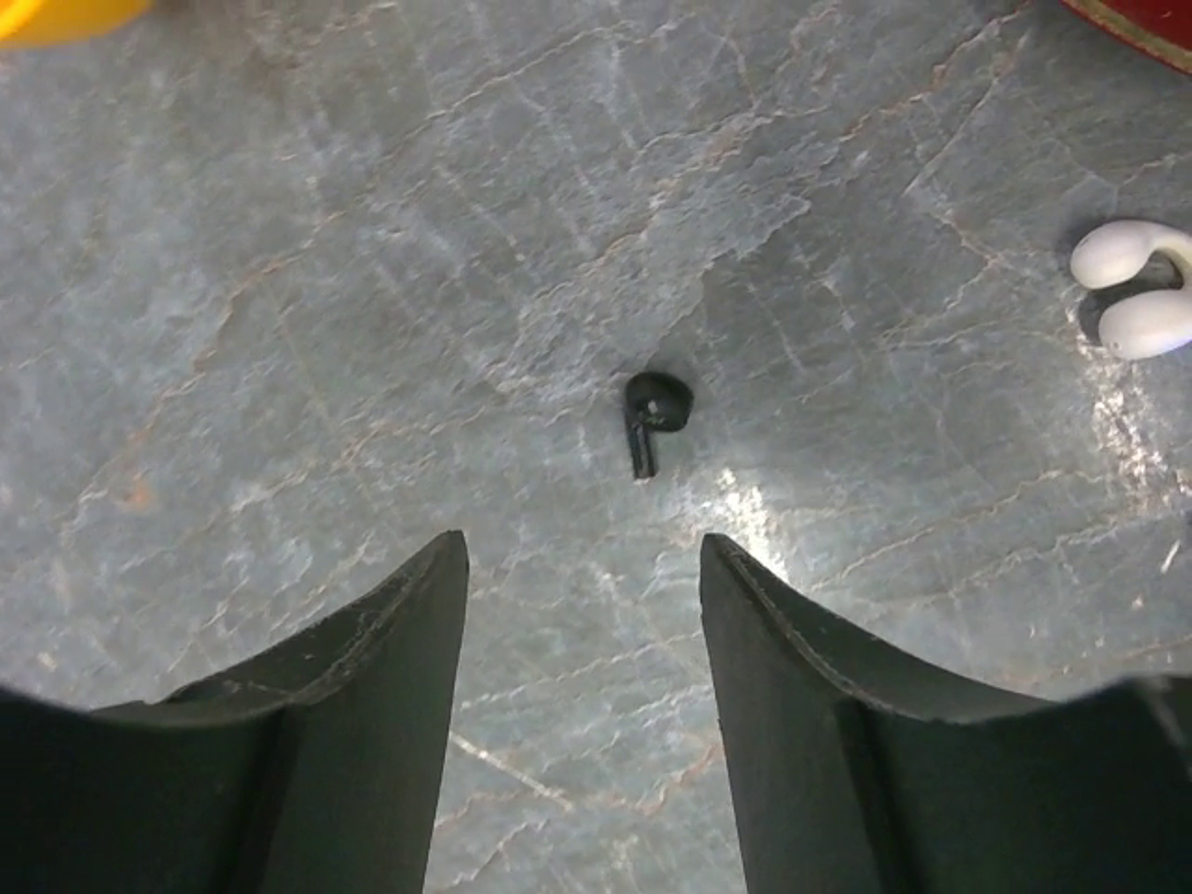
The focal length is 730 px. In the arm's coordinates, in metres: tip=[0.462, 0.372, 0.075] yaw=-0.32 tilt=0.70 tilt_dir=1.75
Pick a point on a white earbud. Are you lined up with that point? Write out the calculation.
White earbud: at (1148, 325)
Where the gripper would land if lowered straight down: (661, 473)
Gap right in the picture: about 0.102 m
Gap up in the picture: about 0.045 m
Picture right, in the arm's axes = (cos(yaw), sin(yaw)) = (cos(-0.32), sin(-0.32)) = (0.949, -0.315)
Picture up, in the arm's axes = (-sin(yaw), cos(yaw)) = (0.315, 0.949)
Move = gap right * picture right + gap up * picture up = 0.102 * (0.949, -0.315) + 0.045 * (0.315, 0.949) = (0.111, 0.011) m
New position = tip + move = (0.462, 0.372) + (0.111, 0.011) = (0.573, 0.383) m
Distance to move = sqrt(0.111^2 + 0.011^2) = 0.112 m
Lined up (within 0.02 m)? 0.112 >= 0.02, so no
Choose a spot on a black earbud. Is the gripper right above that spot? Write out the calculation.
Black earbud: at (660, 401)
Where the gripper would land if lowered straight down: (661, 473)
Gap right in the picture: about 0.001 m
Gap up in the picture: about 0.022 m
Picture right, in the arm's axes = (cos(yaw), sin(yaw)) = (cos(-0.32), sin(-0.32)) = (0.949, -0.315)
Picture up, in the arm's axes = (-sin(yaw), cos(yaw)) = (0.315, 0.949)
Move = gap right * picture right + gap up * picture up = 0.001 * (0.949, -0.315) + 0.022 * (0.315, 0.949) = (0.008, 0.021) m
New position = tip + move = (0.462, 0.372) + (0.008, 0.021) = (0.470, 0.393) m
Distance to move = sqrt(0.008^2 + 0.021^2) = 0.022 m
Lined up (within 0.02 m)? 0.022 >= 0.02, so no
